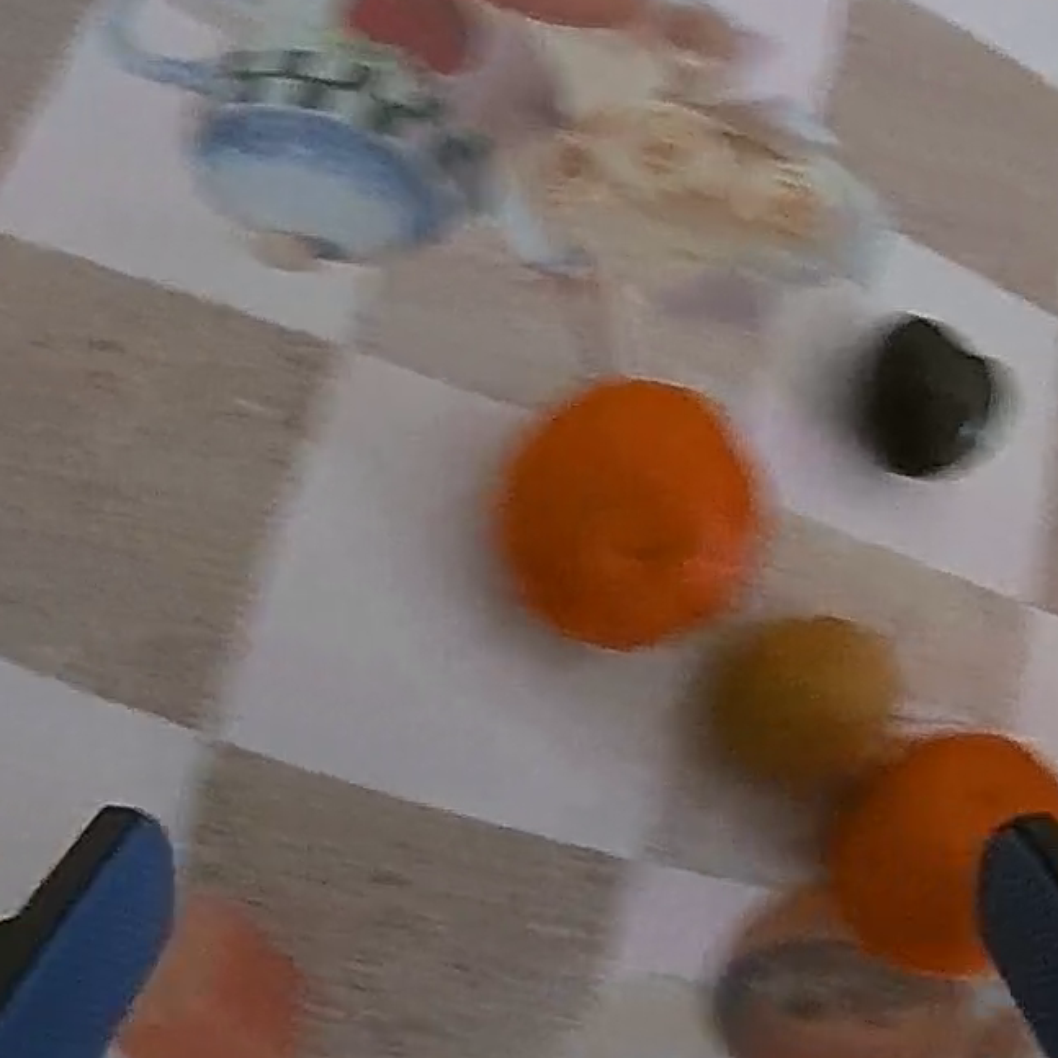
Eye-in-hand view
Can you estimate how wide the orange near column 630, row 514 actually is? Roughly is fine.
3 centimetres
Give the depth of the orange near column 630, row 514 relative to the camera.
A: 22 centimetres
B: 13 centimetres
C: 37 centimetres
B
